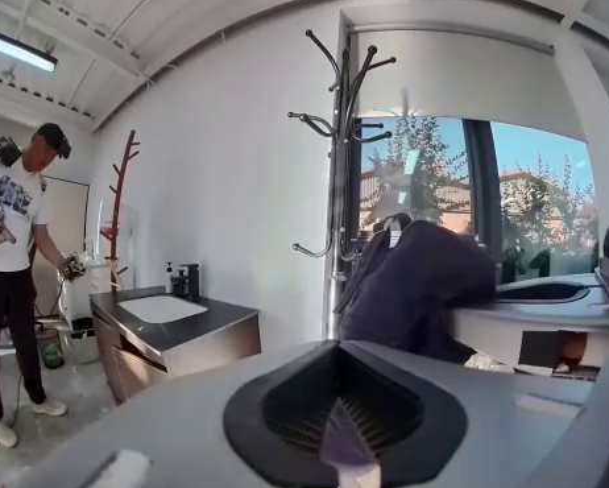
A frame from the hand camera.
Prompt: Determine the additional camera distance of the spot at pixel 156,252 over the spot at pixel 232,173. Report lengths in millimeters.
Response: ~205 millimeters

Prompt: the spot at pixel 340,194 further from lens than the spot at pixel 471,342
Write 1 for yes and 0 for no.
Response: 1

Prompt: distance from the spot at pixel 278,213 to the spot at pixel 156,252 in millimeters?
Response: ~920 millimeters

